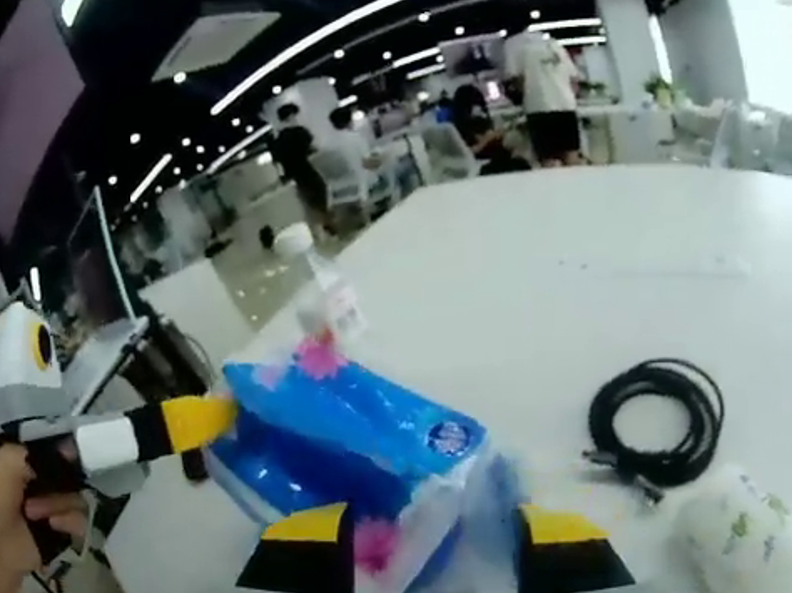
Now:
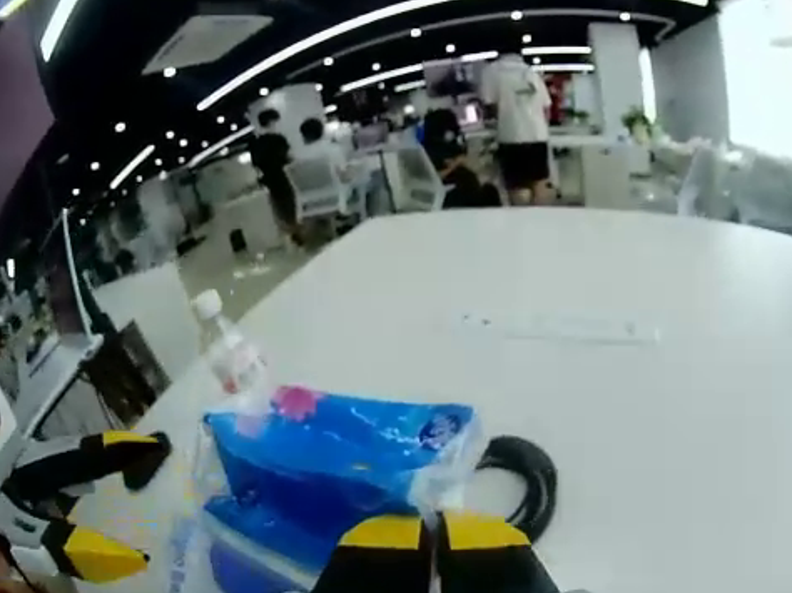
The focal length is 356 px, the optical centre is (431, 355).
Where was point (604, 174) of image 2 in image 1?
[632, 141]
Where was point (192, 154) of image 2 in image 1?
[210, 160]
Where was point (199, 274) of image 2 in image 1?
[231, 273]
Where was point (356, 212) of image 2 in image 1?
[387, 197]
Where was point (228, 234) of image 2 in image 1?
[256, 233]
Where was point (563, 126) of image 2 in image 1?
[582, 98]
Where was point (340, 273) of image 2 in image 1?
[403, 237]
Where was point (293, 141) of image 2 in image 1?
[317, 131]
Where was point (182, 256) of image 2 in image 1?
[212, 258]
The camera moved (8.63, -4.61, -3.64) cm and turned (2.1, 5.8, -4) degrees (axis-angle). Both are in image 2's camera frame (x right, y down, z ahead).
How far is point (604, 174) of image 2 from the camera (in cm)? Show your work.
In image 1: (632, 141)
Lens distortion: too large to triangulate
Estimated depth ≈ 232.6 cm
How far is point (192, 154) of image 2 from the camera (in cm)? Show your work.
In image 1: (210, 160)
Lens distortion: too large to triangulate
Estimated depth ≈ 391.8 cm
